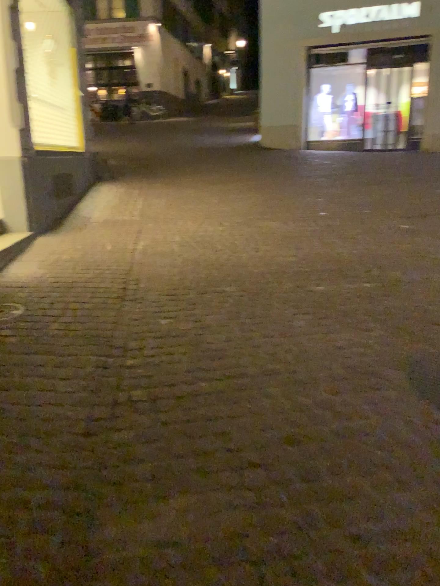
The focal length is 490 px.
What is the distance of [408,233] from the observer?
4996 mm

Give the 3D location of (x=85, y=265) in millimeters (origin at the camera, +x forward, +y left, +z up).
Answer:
(4176, 1155, 181)

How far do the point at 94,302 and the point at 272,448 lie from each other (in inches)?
75.0

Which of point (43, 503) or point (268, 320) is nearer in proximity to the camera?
point (43, 503)

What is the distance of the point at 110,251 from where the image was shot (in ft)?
14.9

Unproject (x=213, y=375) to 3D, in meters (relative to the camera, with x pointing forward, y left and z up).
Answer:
(2.55, 0.03, -0.47)

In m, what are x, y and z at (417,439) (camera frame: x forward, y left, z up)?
(2.03, -0.83, -0.64)

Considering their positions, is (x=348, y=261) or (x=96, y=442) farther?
(x=348, y=261)

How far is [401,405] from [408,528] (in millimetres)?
722

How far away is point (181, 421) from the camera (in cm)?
219

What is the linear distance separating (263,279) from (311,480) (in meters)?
2.18

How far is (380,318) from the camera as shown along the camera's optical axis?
10.3 feet

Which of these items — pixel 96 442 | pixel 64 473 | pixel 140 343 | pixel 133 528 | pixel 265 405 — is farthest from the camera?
pixel 140 343

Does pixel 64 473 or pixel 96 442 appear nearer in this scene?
pixel 64 473

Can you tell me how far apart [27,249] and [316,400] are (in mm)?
3327

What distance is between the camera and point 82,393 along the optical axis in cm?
239

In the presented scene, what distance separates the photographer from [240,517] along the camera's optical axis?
1672 millimetres

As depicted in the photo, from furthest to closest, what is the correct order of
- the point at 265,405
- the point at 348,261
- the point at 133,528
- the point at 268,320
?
the point at 348,261
the point at 268,320
the point at 265,405
the point at 133,528

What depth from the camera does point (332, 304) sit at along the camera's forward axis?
3373mm

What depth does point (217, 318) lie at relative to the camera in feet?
10.5

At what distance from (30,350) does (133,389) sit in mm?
727

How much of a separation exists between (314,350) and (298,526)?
1251 mm

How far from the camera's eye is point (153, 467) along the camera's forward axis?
6.28 feet
